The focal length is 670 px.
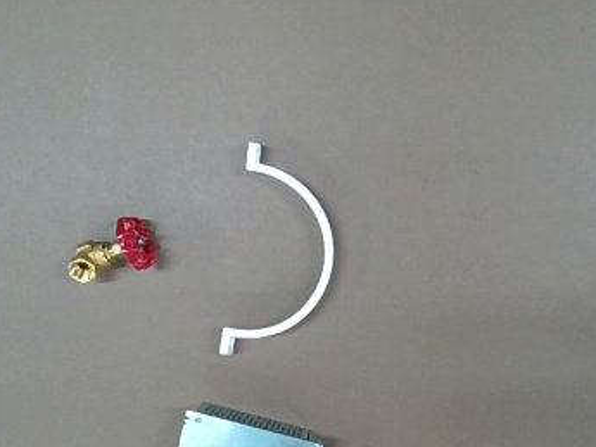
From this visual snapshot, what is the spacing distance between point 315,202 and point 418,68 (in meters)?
0.157

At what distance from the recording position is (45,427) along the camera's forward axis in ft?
2.170

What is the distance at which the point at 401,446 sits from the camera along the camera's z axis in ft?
2.048

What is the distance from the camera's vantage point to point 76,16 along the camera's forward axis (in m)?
0.662

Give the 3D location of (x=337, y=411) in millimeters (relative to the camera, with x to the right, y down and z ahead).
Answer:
(38, 182, 631)

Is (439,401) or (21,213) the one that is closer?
(439,401)

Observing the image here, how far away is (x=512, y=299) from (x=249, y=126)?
0.969 ft

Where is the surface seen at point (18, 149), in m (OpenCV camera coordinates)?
(-0.266, -0.069, 0.667)

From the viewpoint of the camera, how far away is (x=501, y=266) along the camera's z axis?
0.617 meters

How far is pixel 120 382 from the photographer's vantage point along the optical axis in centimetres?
65.4

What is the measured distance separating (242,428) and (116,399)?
0.449 ft

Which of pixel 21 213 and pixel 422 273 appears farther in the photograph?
pixel 21 213

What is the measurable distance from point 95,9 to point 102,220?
0.196 meters

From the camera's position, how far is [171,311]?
0.650 meters

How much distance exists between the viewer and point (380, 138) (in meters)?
0.631

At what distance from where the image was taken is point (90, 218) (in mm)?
659

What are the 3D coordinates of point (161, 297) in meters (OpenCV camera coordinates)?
(-0.131, 0.072, 0.651)

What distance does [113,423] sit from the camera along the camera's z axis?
65.4 cm

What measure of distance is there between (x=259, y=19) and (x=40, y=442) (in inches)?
18.18

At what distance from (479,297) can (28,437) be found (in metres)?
0.463
